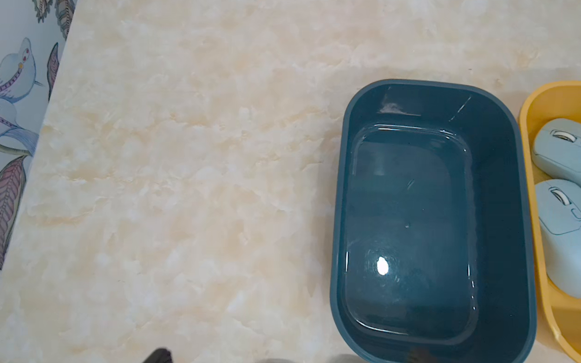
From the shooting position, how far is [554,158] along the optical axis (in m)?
0.32

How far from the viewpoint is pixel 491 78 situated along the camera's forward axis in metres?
0.38

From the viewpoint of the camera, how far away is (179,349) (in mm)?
307

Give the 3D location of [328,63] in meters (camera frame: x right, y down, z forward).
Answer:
(0.048, -0.139, 0.399)

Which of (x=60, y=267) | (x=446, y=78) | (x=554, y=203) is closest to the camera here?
(x=554, y=203)

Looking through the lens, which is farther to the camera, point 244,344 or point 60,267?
point 60,267

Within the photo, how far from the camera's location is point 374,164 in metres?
0.35

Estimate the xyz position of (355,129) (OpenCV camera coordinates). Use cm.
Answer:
(7.2, -5.3, 34.7)

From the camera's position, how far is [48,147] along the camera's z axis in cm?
37.9

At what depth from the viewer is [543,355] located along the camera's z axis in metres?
0.29

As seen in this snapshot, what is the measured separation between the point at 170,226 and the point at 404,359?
0.856 feet

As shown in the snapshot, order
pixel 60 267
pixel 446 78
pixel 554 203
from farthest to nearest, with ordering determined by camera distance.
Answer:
pixel 446 78
pixel 60 267
pixel 554 203

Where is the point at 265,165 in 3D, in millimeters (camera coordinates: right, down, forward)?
(-29, -17, 362)

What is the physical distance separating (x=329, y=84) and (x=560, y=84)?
23.1 centimetres

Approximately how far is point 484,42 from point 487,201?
0.21 metres

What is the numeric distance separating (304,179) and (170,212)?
0.15 meters

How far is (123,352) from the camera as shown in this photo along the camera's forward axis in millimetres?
309

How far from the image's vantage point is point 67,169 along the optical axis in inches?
14.56

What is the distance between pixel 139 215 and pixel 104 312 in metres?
0.10

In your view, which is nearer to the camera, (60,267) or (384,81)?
(384,81)

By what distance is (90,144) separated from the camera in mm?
378

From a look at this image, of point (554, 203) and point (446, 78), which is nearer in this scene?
point (554, 203)

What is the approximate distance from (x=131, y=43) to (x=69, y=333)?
33.4 cm
